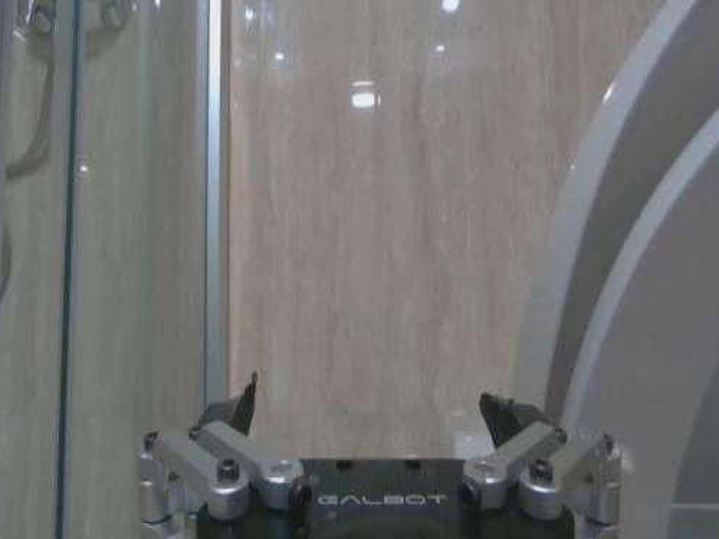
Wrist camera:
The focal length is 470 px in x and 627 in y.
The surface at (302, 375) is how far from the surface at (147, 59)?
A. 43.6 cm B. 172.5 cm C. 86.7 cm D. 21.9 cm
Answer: A.
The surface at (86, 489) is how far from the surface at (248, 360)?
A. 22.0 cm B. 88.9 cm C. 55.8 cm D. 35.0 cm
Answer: D.
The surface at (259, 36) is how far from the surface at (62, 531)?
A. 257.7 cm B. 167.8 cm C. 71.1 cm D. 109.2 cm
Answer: C.
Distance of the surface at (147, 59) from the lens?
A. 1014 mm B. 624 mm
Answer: B.
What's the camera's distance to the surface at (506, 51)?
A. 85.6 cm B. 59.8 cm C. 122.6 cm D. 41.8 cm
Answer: A.
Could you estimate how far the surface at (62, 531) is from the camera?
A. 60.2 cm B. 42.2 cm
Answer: B.
